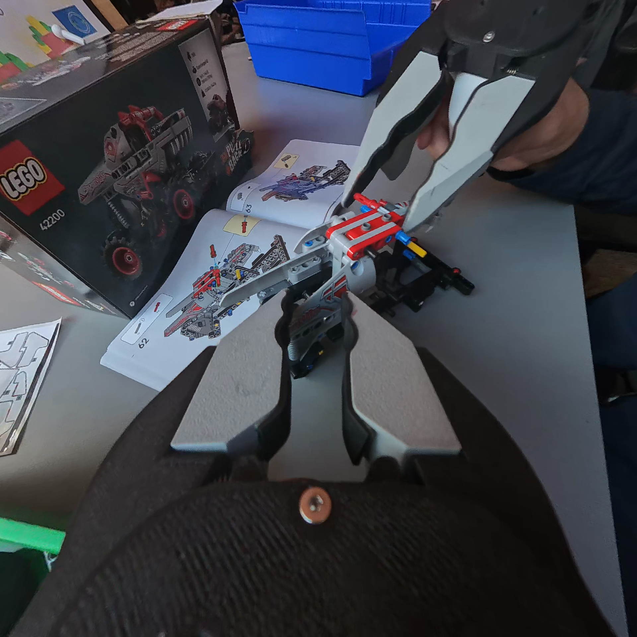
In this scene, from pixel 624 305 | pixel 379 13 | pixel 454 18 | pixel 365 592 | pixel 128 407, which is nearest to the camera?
pixel 365 592

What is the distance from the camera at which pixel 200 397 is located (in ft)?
0.25

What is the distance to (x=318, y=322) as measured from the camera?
0.16 metres

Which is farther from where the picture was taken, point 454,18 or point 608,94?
point 608,94

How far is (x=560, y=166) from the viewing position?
0.756 ft

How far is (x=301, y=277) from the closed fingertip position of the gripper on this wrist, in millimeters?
16

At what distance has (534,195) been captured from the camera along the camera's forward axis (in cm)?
29.4

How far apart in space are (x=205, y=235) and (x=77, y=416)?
18.8 cm

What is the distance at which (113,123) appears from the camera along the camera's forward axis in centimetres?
19.5

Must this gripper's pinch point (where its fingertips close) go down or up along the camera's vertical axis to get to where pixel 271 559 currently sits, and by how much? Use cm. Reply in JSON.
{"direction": "down", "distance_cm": 5.4}

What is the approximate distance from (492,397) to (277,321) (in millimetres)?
167

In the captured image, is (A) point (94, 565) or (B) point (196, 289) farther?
(B) point (196, 289)

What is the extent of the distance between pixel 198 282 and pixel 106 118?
0.430ft

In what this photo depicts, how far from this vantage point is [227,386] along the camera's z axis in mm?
79

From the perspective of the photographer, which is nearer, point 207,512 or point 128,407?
point 207,512

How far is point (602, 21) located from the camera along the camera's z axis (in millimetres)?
735

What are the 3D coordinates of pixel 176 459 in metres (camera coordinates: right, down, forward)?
(-0.033, 0.032, 0.061)

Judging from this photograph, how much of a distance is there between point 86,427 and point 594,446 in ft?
1.12

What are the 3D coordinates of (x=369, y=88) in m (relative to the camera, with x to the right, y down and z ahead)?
(0.089, -0.401, 0.466)

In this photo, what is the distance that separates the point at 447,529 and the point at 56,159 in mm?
261

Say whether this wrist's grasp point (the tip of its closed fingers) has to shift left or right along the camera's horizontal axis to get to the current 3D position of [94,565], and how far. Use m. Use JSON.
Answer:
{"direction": "left", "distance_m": 0.038}

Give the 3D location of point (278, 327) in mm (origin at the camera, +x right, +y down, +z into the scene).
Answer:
(-15, 4, 103)

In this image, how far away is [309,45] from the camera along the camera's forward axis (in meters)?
0.45

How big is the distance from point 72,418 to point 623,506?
0.41 m

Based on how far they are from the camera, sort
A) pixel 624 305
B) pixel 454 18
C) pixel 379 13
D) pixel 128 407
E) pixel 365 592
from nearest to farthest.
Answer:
pixel 365 592
pixel 454 18
pixel 128 407
pixel 624 305
pixel 379 13

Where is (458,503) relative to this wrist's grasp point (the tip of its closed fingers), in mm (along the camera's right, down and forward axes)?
(27, 51, -101)

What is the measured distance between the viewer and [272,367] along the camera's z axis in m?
0.09
